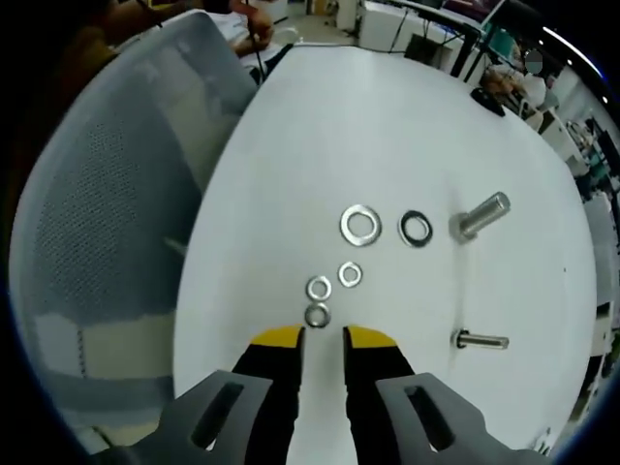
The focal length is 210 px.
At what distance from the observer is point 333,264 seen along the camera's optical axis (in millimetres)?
158

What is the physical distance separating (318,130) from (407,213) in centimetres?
12.9

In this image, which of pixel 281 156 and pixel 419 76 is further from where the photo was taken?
pixel 419 76

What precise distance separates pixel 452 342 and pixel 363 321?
0.299 ft

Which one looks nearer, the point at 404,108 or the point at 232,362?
the point at 232,362

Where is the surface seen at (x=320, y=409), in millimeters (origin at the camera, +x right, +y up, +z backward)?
(3, -134, -119)

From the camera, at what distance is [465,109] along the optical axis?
0.823 ft

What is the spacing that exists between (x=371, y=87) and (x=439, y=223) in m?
0.227

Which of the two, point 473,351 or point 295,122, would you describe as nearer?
point 473,351

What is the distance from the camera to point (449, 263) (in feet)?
0.522

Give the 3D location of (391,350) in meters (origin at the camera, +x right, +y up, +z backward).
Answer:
(0.036, -0.053, -0.082)

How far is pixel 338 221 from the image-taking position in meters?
0.169

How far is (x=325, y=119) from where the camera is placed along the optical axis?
0.211m

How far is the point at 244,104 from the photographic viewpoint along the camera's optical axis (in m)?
0.243

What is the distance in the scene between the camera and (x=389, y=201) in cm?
17.6

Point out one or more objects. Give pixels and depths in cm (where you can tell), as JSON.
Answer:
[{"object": "large washers", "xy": [359, 224], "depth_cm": 16.9}, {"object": "grey chair", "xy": [107, 193]}]

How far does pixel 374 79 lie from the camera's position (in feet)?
0.832

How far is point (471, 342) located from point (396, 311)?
3.11 inches
